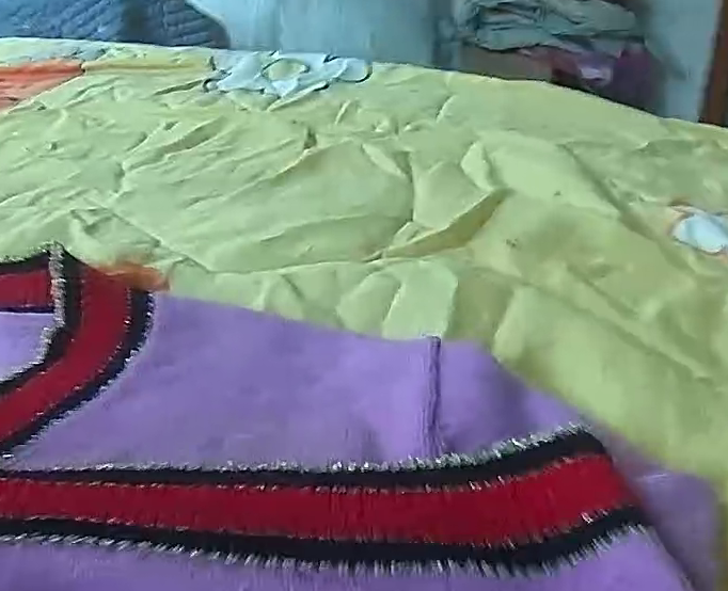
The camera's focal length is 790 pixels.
checking depth order, the spot at pixel (307, 326) or the spot at pixel (154, 469) nearer the camera?
A: the spot at pixel (307, 326) B: the spot at pixel (154, 469)
B
The spot at pixel (700, 197) and the spot at pixel (694, 365): which of them is farther from the lens?
A: the spot at pixel (694, 365) B: the spot at pixel (700, 197)
B
How far off is the spot at pixel (81, 239) from the spot at pixel (660, 578)?
A: 40 centimetres B: 24 centimetres C: 68 centimetres
B
Which of the spot at pixel (487, 27) and the spot at pixel (660, 578) is at the greater distance from the camera?
A: the spot at pixel (487, 27) B: the spot at pixel (660, 578)
A
What's the camera depth reading for the spot at pixel (81, 239)?
A: 58 centimetres B: 29 centimetres
B
